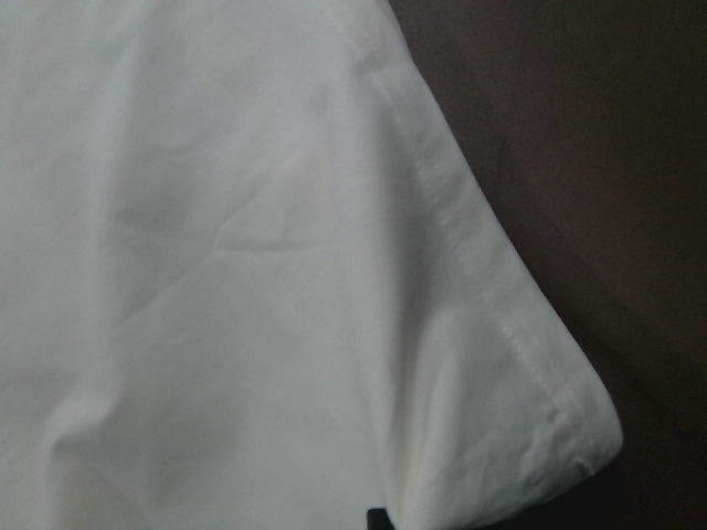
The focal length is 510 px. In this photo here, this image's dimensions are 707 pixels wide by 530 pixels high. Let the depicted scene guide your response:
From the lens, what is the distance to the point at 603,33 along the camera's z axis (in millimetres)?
187

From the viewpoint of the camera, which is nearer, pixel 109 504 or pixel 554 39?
pixel 554 39

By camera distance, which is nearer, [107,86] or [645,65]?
[645,65]

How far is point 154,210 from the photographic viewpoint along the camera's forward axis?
8.37 inches

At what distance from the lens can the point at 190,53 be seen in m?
0.210

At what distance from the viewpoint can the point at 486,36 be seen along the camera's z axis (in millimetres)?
194

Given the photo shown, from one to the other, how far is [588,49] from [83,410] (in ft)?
0.806

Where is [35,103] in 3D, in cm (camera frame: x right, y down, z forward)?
(-13.8, -6.9, 22.0)

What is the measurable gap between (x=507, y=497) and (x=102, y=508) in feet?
0.543

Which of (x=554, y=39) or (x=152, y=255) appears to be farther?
(x=152, y=255)

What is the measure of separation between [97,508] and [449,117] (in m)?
0.216

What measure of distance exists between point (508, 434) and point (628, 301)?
0.213 ft

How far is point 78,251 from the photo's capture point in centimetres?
21.8

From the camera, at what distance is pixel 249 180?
207 mm

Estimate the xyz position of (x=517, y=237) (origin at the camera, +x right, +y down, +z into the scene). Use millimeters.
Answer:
(60, -9, 190)

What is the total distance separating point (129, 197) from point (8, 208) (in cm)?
5.9

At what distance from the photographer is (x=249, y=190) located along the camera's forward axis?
0.207 meters

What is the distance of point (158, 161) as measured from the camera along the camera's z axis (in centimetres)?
21.1

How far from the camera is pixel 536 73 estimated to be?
0.625 feet

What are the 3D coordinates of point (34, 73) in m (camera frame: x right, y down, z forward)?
(-0.139, -0.082, 0.220)

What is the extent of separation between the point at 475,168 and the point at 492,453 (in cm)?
10.2
